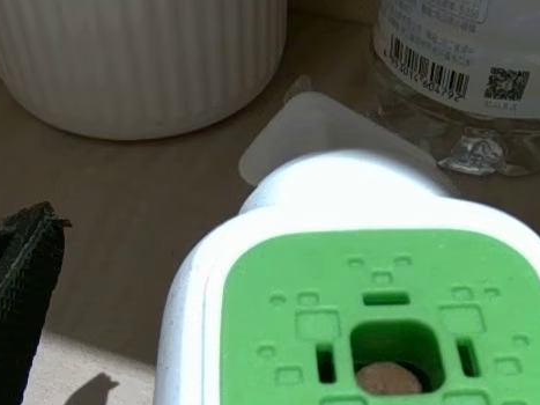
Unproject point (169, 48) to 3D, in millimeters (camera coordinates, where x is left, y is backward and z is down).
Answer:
(29, -224, -45)

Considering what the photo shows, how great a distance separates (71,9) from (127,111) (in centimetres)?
3.6

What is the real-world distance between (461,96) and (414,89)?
1.4 centimetres

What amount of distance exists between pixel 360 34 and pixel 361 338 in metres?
0.214

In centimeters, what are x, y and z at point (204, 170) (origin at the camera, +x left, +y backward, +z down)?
(2.1, -23.8, -1.0)

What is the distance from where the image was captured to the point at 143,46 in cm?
22.0

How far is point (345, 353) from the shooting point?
7.5 cm

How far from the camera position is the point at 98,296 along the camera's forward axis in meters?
0.204

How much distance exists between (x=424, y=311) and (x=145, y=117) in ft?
0.557

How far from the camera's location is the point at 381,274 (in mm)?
84

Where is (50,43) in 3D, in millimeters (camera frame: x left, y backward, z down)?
(62, -217, -45)

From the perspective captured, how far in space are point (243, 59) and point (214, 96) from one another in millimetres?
15

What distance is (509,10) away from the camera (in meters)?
0.187

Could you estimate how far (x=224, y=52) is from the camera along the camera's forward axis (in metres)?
0.237

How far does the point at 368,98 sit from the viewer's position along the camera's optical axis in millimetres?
247

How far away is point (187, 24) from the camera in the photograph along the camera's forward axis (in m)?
0.222

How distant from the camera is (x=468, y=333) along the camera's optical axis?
0.077 meters

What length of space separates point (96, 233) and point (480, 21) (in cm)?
12.1
